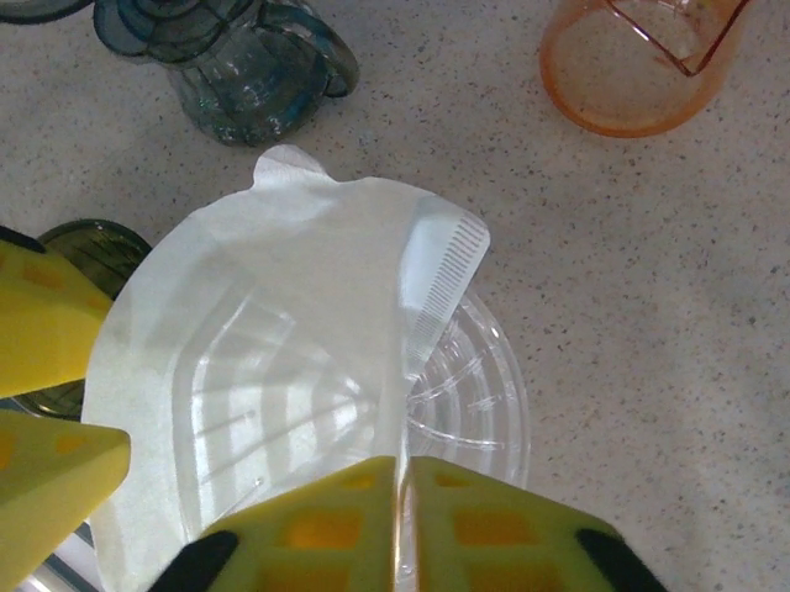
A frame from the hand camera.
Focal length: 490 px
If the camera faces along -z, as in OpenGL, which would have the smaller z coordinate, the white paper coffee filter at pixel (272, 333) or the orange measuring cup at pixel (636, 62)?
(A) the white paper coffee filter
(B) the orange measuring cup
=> B
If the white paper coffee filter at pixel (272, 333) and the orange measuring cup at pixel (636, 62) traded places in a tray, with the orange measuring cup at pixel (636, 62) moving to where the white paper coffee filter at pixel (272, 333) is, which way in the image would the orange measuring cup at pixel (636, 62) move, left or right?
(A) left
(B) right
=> A
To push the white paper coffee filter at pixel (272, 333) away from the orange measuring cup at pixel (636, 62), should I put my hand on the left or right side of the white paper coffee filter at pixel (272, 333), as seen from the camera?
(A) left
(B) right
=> B
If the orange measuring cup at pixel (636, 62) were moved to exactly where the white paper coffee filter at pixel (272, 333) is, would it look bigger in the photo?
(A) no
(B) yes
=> B
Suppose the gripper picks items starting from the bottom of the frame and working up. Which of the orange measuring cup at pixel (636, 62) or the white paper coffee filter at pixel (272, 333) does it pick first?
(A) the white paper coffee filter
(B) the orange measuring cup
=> A
